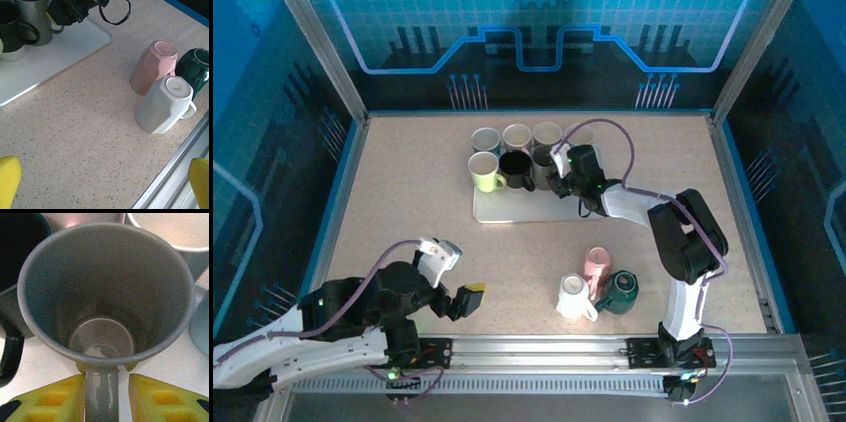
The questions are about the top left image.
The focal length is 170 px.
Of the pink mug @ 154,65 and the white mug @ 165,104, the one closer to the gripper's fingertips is the white mug.
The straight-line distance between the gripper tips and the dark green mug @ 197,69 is 0.325 m.
